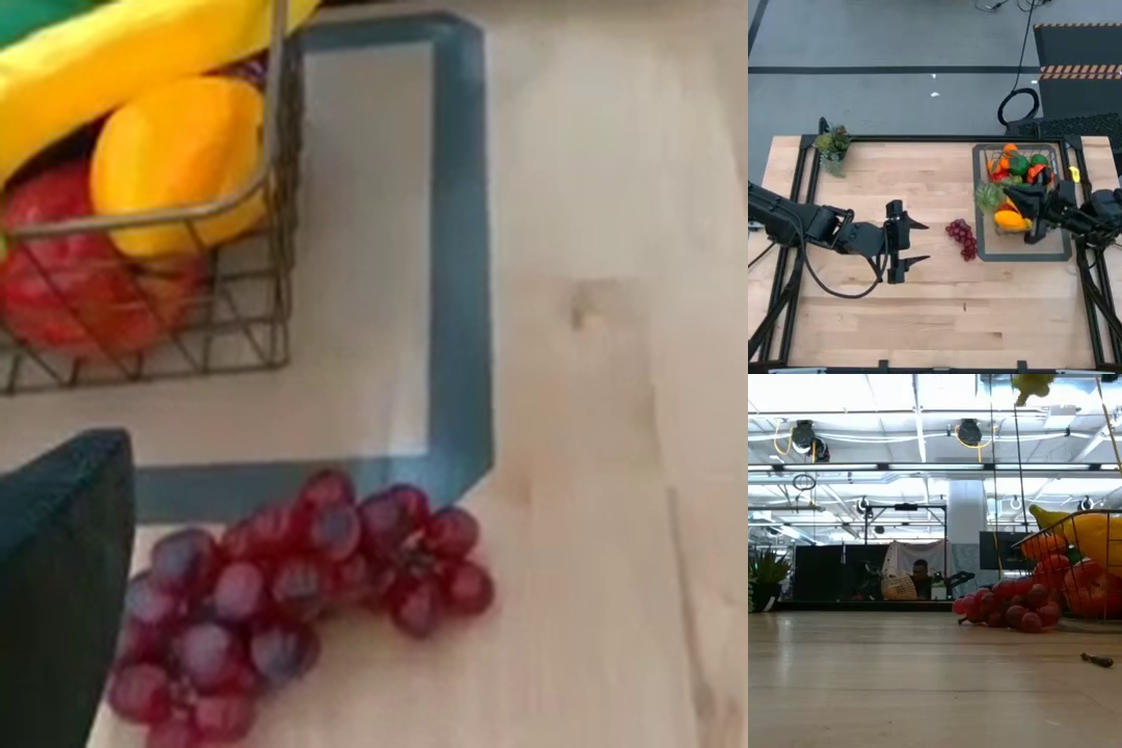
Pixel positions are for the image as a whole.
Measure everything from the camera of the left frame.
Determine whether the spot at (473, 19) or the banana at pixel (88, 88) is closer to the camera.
the banana at pixel (88, 88)
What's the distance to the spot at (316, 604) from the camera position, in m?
around 0.351 meters
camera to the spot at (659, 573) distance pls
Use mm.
around 376 millimeters
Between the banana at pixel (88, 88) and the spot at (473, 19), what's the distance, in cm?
around 24.7 centimeters
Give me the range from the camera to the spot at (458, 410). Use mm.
around 427 millimeters
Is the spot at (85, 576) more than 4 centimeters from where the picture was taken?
yes
